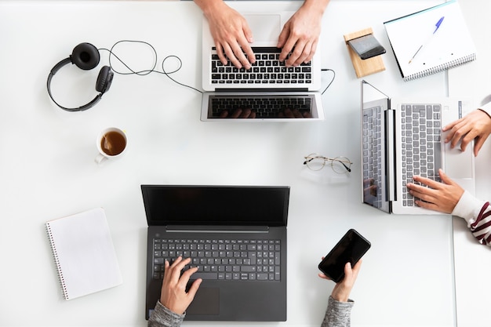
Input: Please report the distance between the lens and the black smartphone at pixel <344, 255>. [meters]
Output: 1.49 m
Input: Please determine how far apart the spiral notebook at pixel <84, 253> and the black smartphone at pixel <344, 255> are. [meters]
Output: 0.67 m
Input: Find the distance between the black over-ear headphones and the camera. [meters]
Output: 1.55 m
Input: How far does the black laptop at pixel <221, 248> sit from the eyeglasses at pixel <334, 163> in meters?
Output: 0.37 m
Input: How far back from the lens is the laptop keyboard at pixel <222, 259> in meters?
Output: 1.53 m
